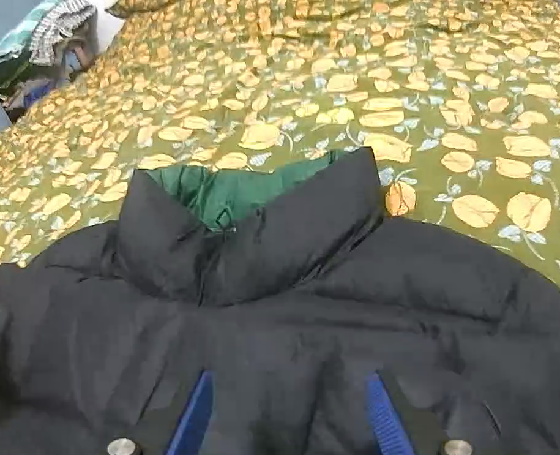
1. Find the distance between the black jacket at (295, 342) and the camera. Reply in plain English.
The camera's distance to the black jacket at (295, 342) comes out to 0.201 meters.
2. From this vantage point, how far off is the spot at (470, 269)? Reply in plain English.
The camera is separated from the spot at (470, 269) by 0.200 meters.
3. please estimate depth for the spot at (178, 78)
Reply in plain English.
The z-distance from the camera to the spot at (178, 78) is 0.789 meters.
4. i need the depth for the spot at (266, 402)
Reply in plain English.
The camera's distance to the spot at (266, 402) comes out to 0.182 meters.
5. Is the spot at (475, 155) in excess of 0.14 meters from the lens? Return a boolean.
true
